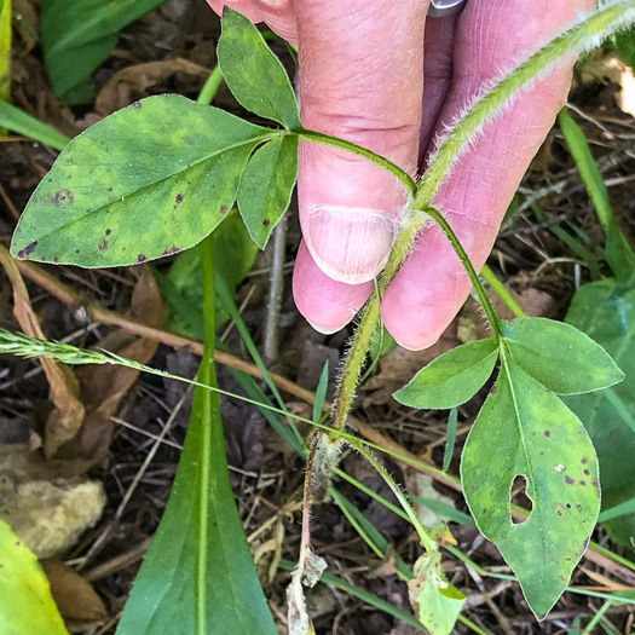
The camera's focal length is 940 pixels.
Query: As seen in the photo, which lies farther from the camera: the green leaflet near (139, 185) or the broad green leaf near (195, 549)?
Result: Out of the green leaflet near (139, 185) and the broad green leaf near (195, 549), the one further from the camera is the broad green leaf.
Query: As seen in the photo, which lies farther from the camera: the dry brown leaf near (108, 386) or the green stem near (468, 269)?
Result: Out of the dry brown leaf near (108, 386) and the green stem near (468, 269), the one further from the camera is the dry brown leaf.
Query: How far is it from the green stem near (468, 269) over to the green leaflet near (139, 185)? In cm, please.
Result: The green stem near (468, 269) and the green leaflet near (139, 185) sit about 5.2 centimetres from each other.
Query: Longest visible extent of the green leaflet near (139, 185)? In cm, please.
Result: At its longest, the green leaflet near (139, 185) measures roughly 4.2 centimetres.
